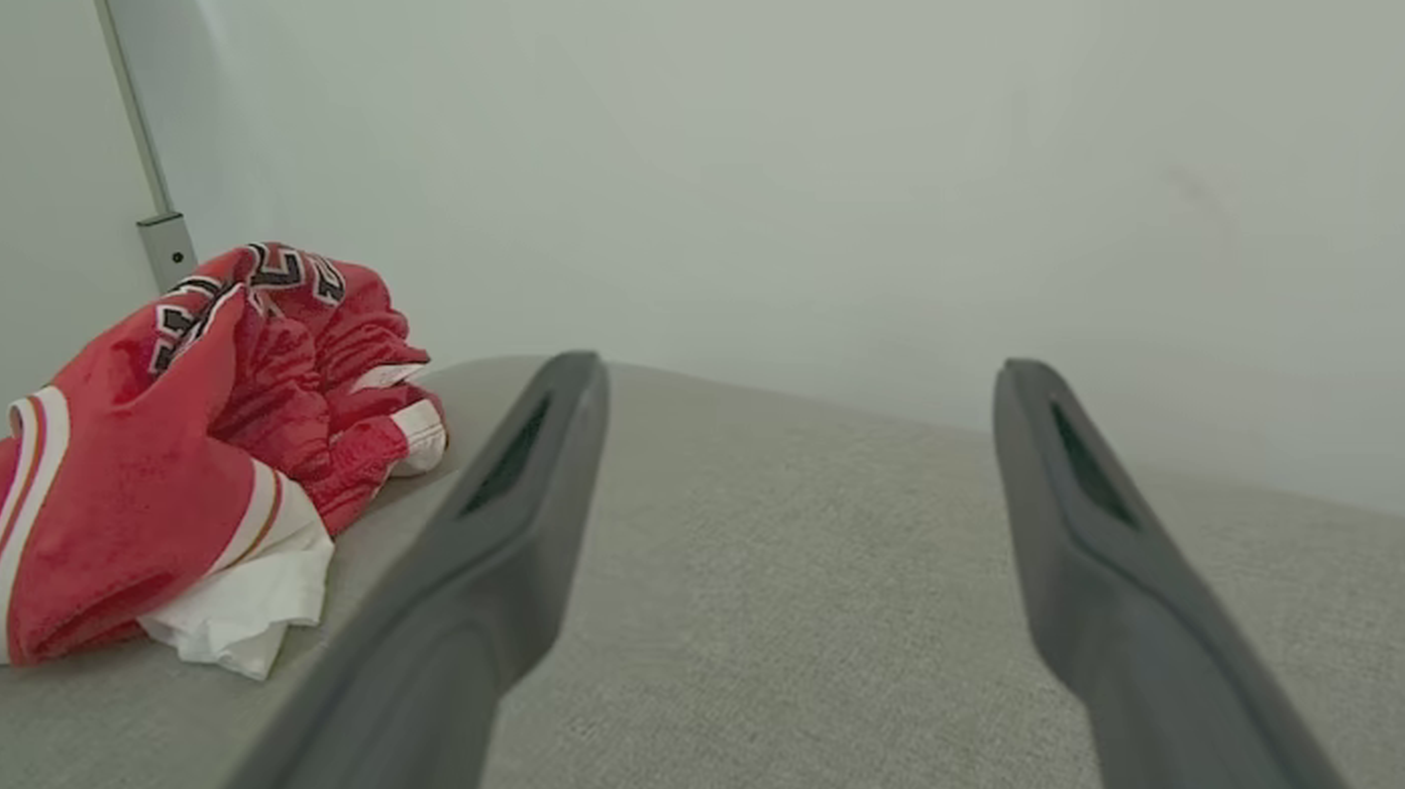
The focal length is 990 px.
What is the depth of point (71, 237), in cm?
99.3
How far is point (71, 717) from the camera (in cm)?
34.1
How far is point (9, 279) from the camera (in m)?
0.954
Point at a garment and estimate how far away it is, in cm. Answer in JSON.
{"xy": [148, 467], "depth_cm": 34.2}
